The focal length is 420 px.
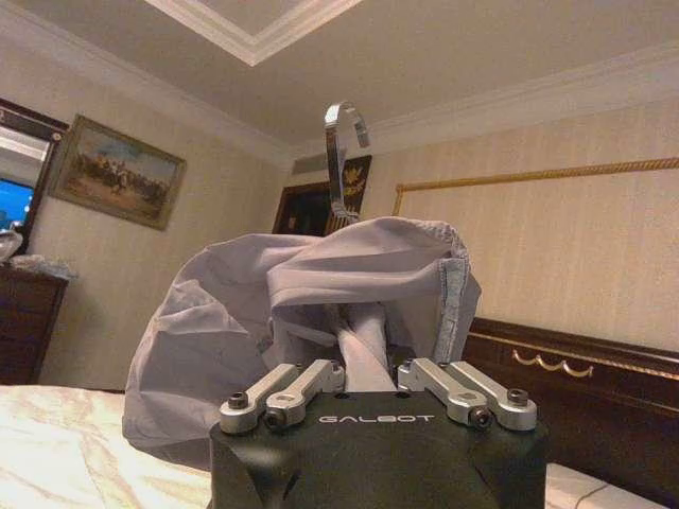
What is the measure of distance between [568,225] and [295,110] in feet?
7.175

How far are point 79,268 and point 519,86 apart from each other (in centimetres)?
316.6

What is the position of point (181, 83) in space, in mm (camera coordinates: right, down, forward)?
(-1241, -1380, 3245)

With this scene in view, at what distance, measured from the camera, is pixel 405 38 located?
2.169 metres

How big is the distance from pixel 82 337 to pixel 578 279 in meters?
3.242

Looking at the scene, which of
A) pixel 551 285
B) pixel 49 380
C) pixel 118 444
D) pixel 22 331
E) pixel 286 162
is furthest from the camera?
pixel 286 162

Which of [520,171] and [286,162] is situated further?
[286,162]

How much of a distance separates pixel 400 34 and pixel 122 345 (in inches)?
115.41

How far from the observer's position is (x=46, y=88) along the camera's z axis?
2834 mm

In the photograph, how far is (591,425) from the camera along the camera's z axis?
1.667 meters

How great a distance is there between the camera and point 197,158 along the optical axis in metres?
3.552

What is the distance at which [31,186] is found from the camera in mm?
2779

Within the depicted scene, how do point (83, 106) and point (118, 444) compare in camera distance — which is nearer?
point (118, 444)

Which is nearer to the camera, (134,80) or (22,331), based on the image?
(22,331)

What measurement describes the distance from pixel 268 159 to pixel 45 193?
6.047 feet

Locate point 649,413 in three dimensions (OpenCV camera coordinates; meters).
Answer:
(1.151, 0.572, 1.540)

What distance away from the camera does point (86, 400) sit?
1315mm

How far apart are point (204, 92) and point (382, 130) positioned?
1460mm

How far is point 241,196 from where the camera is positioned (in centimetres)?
383.7

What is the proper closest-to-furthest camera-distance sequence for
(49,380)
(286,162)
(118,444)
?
(118,444)
(49,380)
(286,162)

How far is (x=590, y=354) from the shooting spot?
1.722 m

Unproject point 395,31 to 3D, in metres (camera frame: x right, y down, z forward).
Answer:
(0.279, -1.174, 2.132)

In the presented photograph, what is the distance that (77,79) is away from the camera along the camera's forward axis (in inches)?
116.38
